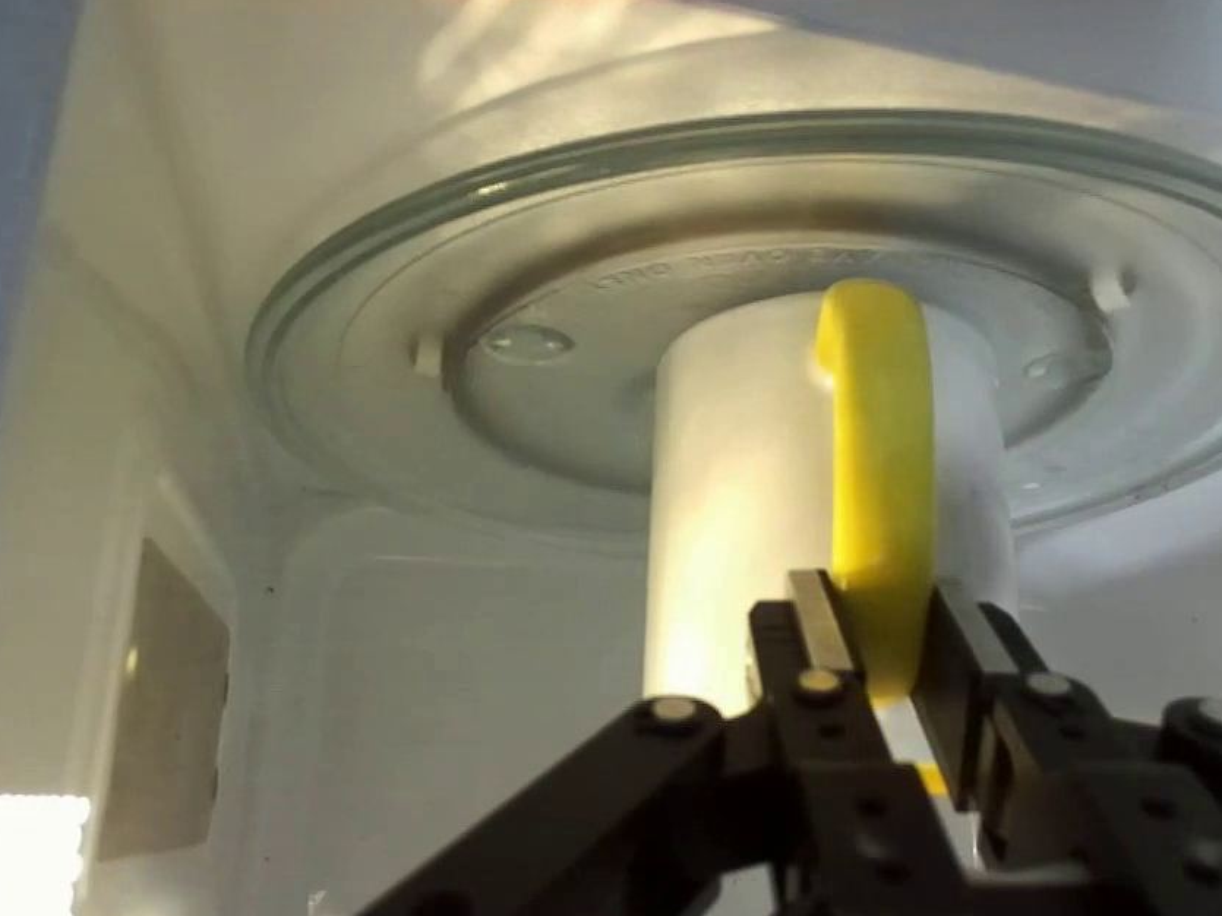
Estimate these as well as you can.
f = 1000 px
Report the longest visible dimension of the yellow handle @ (878,458). (Unit: centimeters) No need to be exact.
7 cm.
In this picture, how far from the camera is the yellow handle @ (878,458) in centimeters? No need to be exact.
16 cm.
Looking at this photo, what's the depth of the mug @ (736,505) in centimeters? No need to be exact.
19 cm.
For a 3 cm opening, is the yellow handle @ (878,458) narrow enough? Answer yes or no.
Yes.
